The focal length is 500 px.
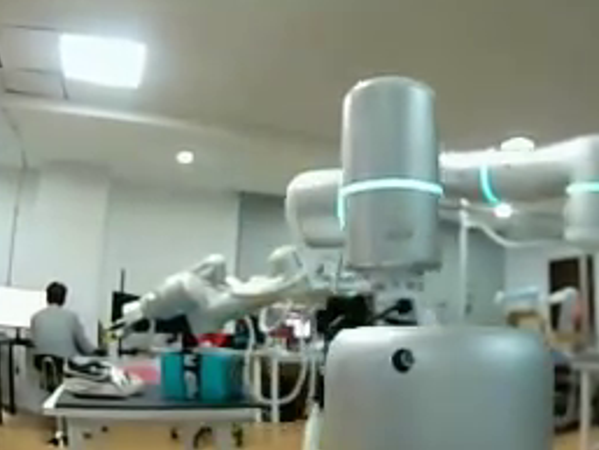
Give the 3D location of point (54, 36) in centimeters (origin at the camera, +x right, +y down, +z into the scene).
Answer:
(-167.1, -119.0, 277.1)

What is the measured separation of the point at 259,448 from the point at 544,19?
3.685 metres

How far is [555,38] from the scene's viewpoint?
7.891ft

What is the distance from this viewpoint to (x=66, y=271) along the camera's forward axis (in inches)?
176.66

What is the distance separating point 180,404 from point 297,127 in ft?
9.681

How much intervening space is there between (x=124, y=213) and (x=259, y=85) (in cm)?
221.5

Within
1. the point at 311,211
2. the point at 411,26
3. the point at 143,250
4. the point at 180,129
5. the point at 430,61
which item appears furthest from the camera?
the point at 143,250

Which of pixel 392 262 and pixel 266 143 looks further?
pixel 266 143

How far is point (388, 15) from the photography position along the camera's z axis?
2.497 meters

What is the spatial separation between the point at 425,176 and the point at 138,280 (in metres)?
4.657

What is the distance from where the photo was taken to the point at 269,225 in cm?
522.5

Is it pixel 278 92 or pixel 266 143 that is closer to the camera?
pixel 278 92

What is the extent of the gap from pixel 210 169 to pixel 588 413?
13.157ft

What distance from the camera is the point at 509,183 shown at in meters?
0.748

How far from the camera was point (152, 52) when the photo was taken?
3.031 metres

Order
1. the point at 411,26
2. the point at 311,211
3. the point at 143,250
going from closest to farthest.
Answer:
the point at 311,211 < the point at 411,26 < the point at 143,250

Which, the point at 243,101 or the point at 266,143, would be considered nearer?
the point at 243,101

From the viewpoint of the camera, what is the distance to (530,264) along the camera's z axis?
5324 millimetres

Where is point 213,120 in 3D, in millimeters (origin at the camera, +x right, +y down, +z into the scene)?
(-746, -858, 4031)

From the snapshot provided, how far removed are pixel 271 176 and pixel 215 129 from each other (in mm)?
1084

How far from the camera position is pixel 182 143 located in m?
4.312

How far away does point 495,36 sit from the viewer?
2517mm

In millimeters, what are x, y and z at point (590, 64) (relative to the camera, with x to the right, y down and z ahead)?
(1738, -1050, 2567)
